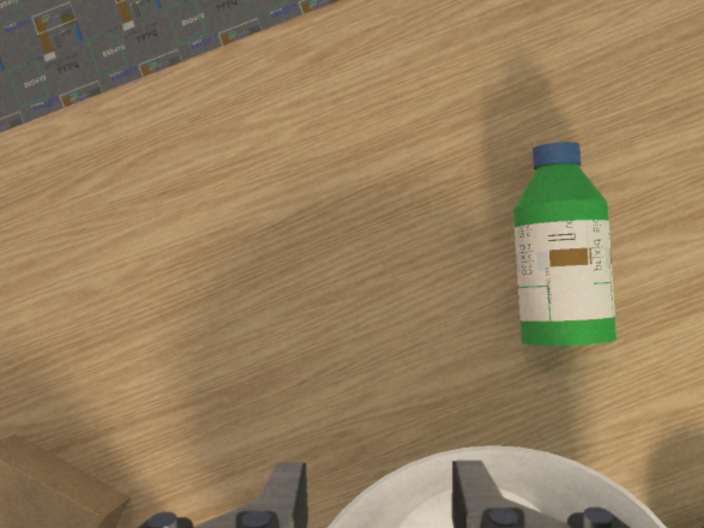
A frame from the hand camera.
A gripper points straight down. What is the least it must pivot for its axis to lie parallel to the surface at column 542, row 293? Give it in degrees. 51 degrees
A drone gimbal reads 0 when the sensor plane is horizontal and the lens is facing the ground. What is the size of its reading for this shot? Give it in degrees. 5 degrees
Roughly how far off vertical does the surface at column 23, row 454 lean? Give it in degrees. 0 degrees
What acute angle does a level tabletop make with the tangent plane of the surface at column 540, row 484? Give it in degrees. 63 degrees
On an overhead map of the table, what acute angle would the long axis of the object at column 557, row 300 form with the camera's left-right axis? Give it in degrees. 87 degrees
